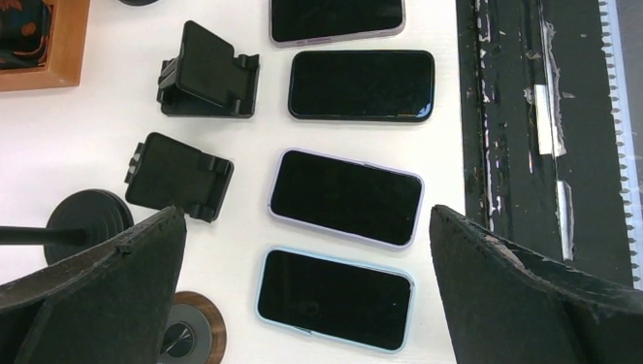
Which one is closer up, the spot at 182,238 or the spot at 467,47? the spot at 182,238
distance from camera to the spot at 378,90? 43.2 cm
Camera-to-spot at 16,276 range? 49.6 cm
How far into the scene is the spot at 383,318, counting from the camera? 39.8 cm
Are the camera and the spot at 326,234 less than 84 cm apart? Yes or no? yes
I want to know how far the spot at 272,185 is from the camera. 44.1 cm
